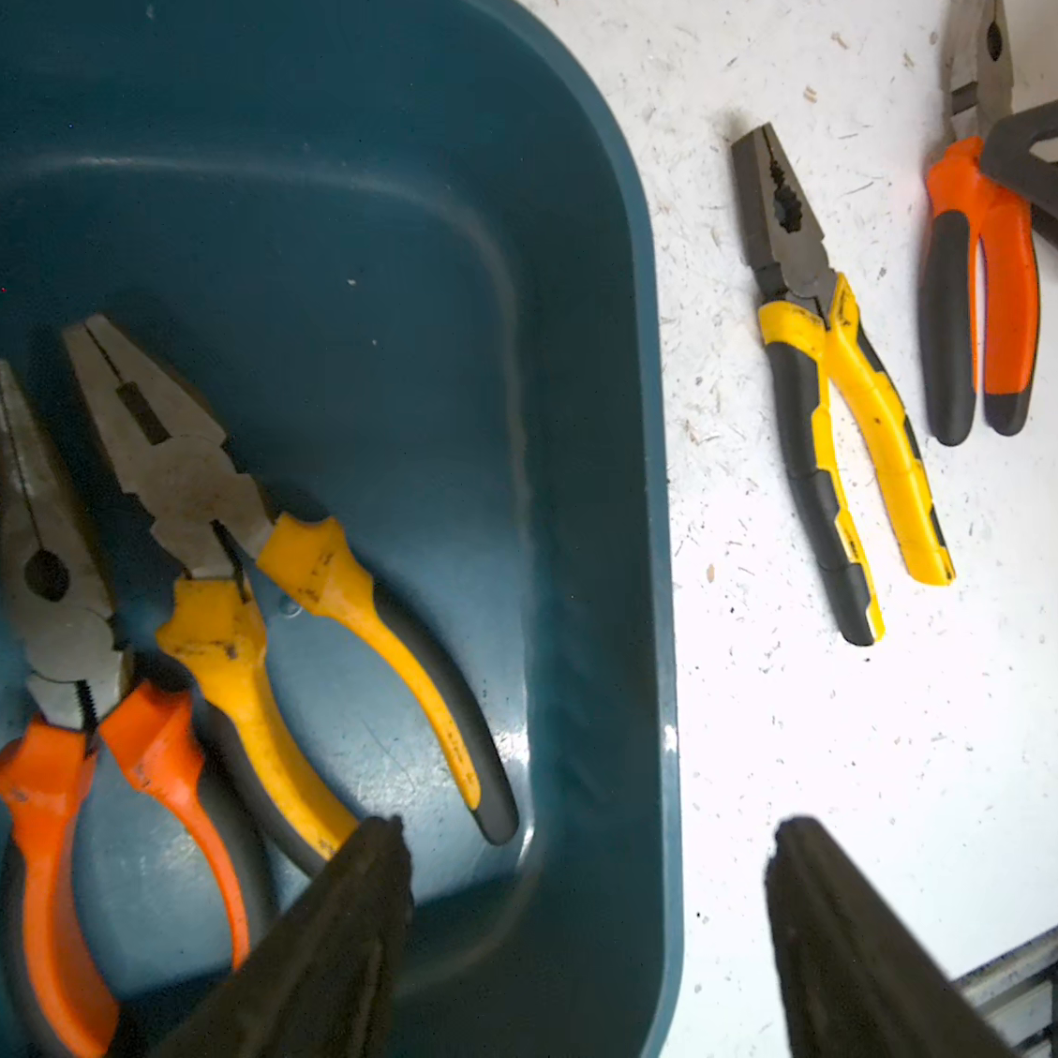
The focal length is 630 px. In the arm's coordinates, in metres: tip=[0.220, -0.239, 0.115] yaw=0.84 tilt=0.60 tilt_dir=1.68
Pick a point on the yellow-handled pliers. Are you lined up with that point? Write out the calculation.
Yellow-handled pliers: pixel (160, 435)
Going straight down, the gripper lands at: (461, 678)
Gap right in the picture ≈ -0.069 m
Gap up in the picture ≈ 0.062 m
Picture right, in the arm's axes = (cos(yaw), sin(yaw)) = (cos(0.84), sin(0.84)) = (0.667, 0.745)
Picture up, in the arm's axes = (-sin(yaw), cos(yaw)) = (-0.745, 0.667)
Move = gap right × picture right + gap up × picture up = -0.069 × (0.667, 0.745) + 0.062 × (-0.745, 0.667) = (-0.092, -0.010) m
New position = tip + move = (0.220, -0.239) + (-0.092, -0.010) = (0.128, -0.249) m
Distance to move = √((-0.092)² + (-0.010)²) = 0.093 m
Lined up (within 0.02 m)? 0.093 ≥ 0.02, so no
